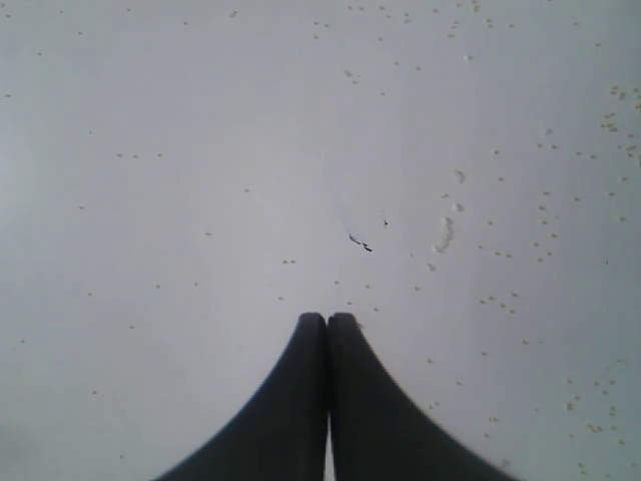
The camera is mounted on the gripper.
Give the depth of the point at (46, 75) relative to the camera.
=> 29.9 centimeters
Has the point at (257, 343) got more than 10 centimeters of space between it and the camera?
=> Yes
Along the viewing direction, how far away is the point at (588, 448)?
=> 23.0 centimeters
